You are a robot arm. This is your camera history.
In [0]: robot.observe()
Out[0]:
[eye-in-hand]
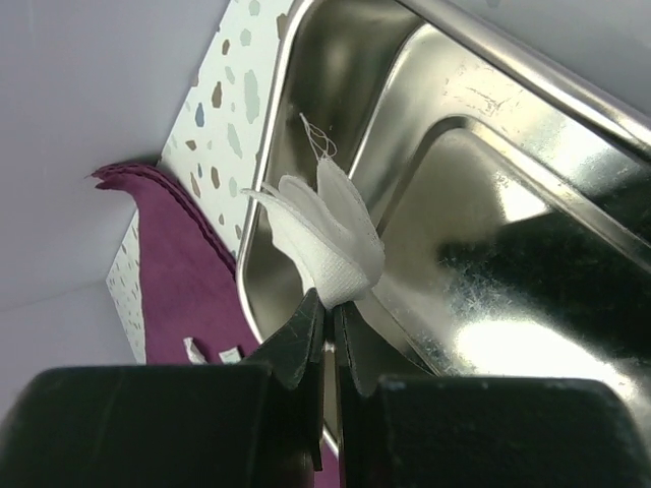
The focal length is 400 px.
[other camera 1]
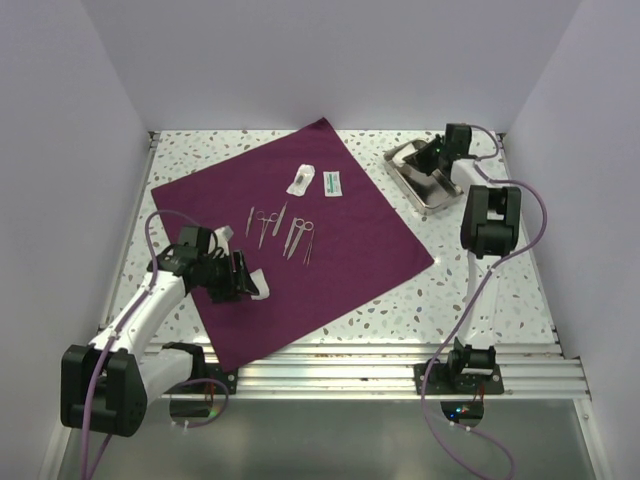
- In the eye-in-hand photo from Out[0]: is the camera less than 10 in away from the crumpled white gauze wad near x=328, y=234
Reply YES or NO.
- YES.
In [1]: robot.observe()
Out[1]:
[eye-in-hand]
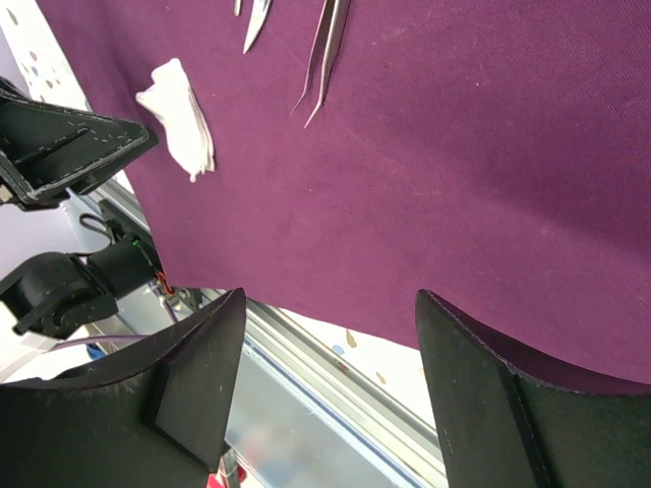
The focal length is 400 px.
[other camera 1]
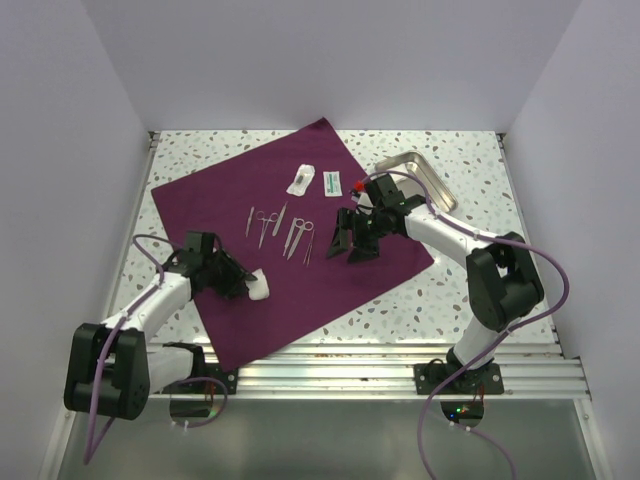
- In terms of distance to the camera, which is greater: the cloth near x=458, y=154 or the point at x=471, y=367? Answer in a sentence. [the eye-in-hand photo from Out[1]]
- The cloth near x=458, y=154 is further.
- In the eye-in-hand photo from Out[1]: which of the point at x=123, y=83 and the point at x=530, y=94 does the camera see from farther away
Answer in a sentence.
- That would be the point at x=123, y=83.
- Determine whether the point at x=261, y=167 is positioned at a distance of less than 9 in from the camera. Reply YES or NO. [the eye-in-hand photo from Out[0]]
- YES.
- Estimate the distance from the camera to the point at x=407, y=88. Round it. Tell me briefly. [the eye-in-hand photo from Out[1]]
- Somewhere near 7 in.
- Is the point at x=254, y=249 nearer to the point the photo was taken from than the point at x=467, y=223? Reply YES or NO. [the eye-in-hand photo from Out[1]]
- NO.
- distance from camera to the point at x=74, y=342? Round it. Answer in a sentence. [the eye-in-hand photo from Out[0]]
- I'd estimate 30 in.
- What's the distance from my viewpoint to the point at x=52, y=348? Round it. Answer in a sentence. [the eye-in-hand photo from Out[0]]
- The depth is 30 in.
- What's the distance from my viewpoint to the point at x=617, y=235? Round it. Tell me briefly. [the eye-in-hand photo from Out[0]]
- Around 4 in.
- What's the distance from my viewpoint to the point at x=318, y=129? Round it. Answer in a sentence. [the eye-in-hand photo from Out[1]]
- The depth is 9 in.
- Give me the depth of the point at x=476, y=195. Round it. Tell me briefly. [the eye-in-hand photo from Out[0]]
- Around 5 in.
